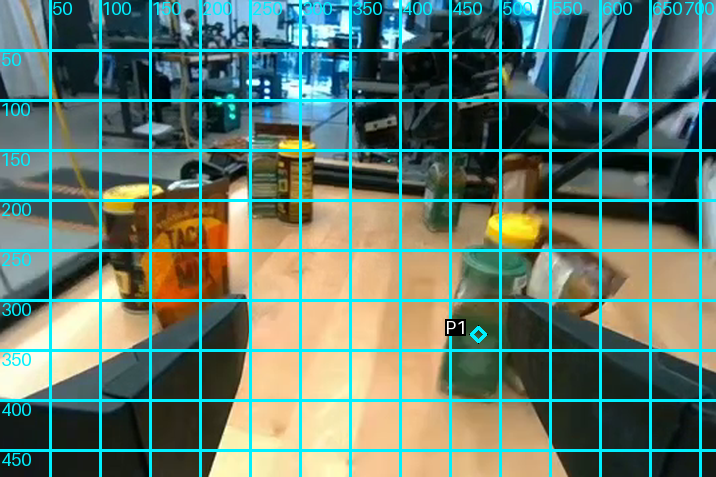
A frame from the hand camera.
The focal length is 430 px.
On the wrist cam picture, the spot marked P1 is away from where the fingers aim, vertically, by 10.1 cm down.
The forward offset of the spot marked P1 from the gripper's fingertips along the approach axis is 15.8 cm.
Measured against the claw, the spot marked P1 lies right.
